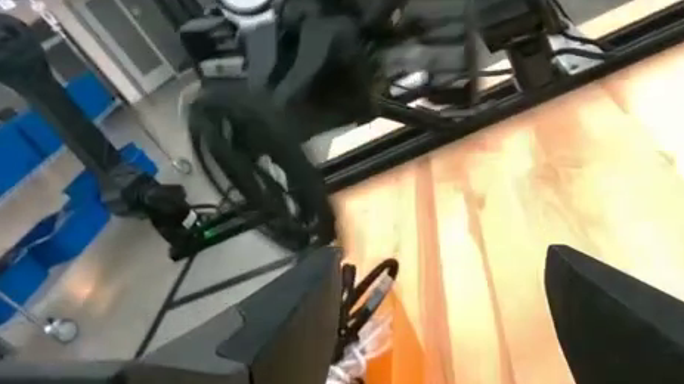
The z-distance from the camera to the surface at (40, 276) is 3019 millimeters.
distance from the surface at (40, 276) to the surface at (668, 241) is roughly 3385 millimeters
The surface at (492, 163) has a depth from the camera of 536 millimeters.
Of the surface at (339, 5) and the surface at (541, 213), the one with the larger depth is the surface at (541, 213).
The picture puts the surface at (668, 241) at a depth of 337 millimeters.
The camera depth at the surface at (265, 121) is 236 millimeters.
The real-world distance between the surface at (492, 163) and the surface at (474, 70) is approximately 312 millimeters.
